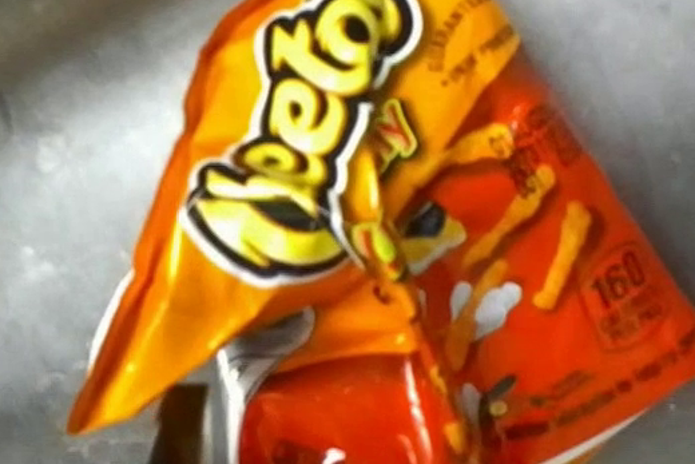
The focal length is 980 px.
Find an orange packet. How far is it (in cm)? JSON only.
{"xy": [361, 211], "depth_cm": 15.0}
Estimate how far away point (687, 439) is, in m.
0.210
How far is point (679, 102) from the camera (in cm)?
19.1
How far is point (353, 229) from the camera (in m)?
0.148
